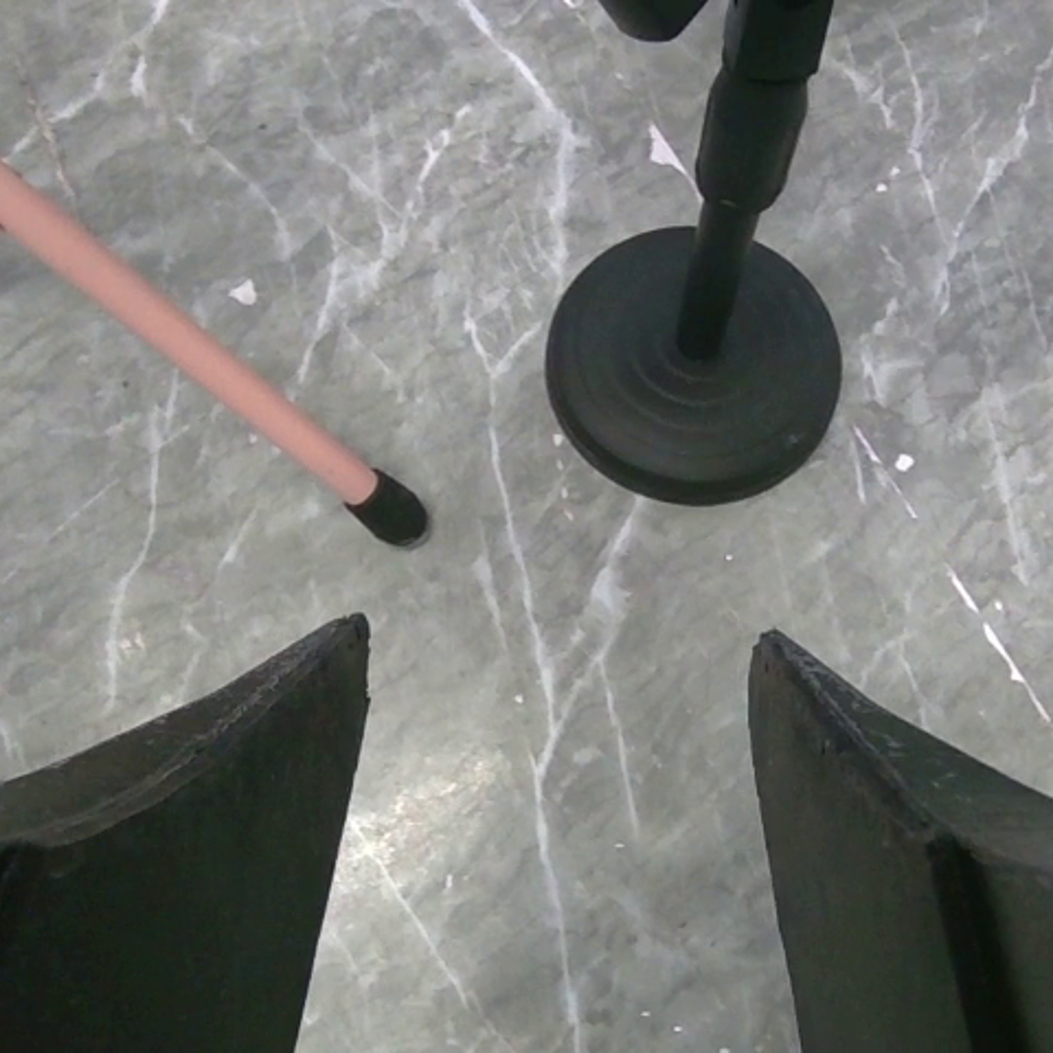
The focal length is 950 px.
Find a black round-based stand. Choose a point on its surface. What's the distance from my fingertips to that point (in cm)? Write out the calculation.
Where the fingertips would meet: at (557, 644), depth ~ 14.9 cm
Black round-based stand: at (692, 428), depth ~ 33.6 cm
Ahead = object depth - fingertip depth = 33.6 - 14.9 = 18.7 cm
Right of the fingertips ~ 4.0 cm
Down from the fingertips ~ -5.4 cm
Distance = sqrt(ahead**2 + right**2 + down**2) = sqrt(18.7**2 + 4.0**2 + (-5.4)**2) = 19.9 cm
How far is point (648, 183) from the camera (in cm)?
38.6
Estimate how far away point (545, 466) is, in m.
0.346
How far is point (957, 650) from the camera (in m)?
0.329
